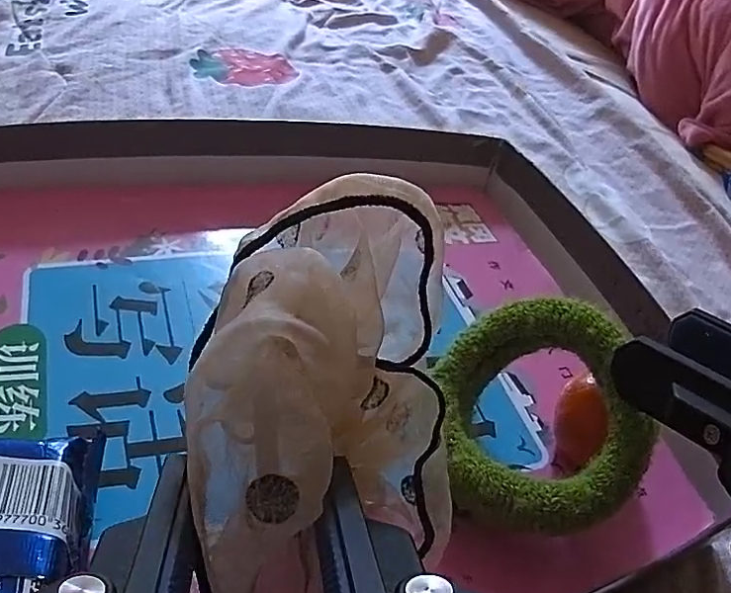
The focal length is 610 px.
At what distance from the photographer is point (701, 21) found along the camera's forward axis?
0.571 m

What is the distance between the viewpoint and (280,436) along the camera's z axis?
0.091m

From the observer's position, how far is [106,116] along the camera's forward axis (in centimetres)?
29.7

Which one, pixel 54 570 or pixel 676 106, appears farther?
pixel 676 106

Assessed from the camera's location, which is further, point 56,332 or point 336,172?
point 336,172

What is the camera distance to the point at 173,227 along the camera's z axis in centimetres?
24.0

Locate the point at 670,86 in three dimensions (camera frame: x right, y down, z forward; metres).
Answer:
(0.364, -0.242, 0.623)

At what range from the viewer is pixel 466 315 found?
250 mm

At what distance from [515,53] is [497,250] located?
35.9 centimetres

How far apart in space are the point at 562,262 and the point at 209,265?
16.7cm

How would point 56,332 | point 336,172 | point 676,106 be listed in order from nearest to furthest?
point 56,332, point 336,172, point 676,106

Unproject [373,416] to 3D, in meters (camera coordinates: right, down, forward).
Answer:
(0.002, 0.023, 0.115)

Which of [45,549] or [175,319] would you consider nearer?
[45,549]

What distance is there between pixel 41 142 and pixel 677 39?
0.672 m

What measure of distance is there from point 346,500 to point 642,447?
107 millimetres

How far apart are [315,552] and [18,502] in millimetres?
71

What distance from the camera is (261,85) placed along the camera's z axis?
363 mm

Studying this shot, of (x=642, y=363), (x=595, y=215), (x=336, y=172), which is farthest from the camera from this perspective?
(x=595, y=215)

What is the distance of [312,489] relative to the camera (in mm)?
92

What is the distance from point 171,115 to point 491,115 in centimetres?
23.1

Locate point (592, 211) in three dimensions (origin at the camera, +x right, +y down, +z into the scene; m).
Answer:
(0.144, -0.053, 0.366)

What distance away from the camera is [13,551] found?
104mm

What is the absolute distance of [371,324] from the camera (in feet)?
0.354
